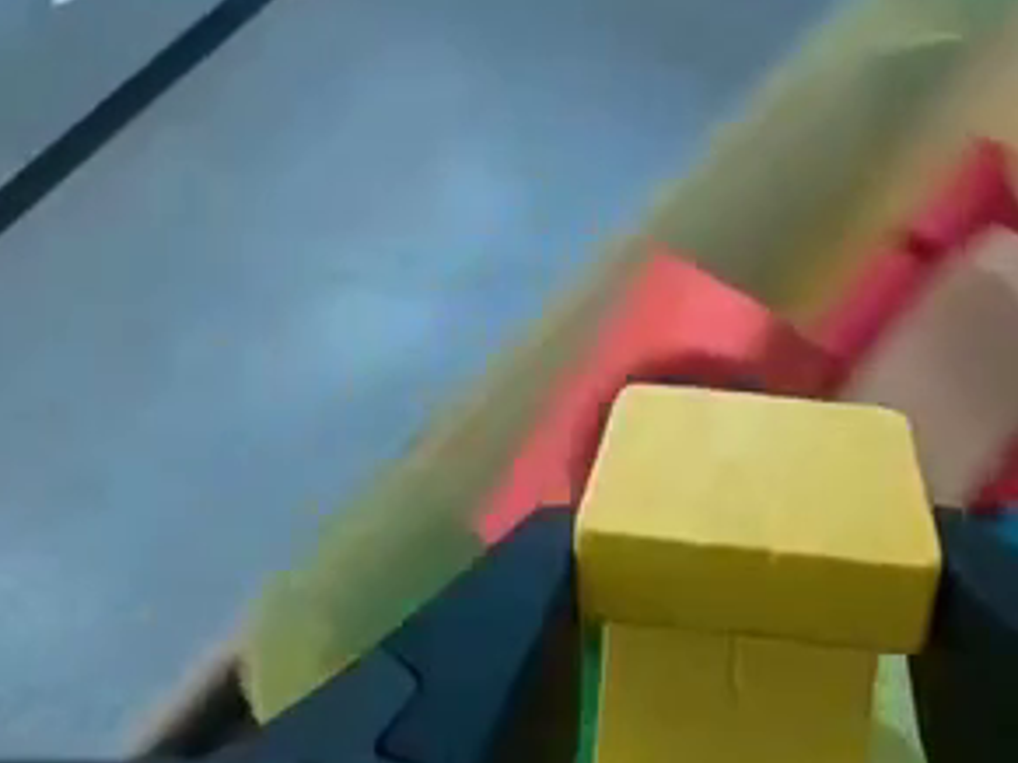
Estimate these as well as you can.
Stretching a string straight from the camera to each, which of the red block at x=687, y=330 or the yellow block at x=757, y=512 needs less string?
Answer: the yellow block
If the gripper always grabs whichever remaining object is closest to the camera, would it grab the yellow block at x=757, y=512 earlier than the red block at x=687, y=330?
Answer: yes
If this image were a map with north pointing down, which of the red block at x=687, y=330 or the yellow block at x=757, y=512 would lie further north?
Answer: the yellow block
